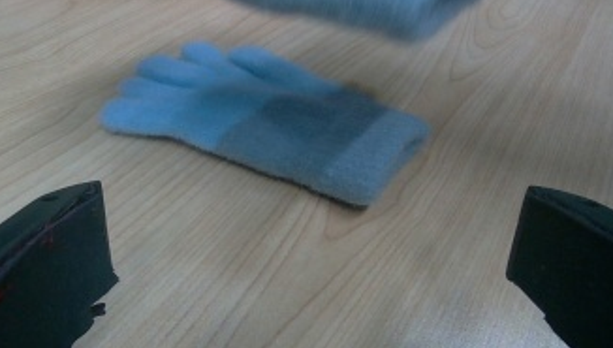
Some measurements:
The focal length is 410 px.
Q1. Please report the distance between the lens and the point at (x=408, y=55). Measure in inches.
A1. 9.5

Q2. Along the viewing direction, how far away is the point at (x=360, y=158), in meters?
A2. 0.156

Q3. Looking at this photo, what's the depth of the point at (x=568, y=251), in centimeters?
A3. 7.9

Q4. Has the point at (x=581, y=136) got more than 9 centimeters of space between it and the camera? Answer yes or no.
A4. yes

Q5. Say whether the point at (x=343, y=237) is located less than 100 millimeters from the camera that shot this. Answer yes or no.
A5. no

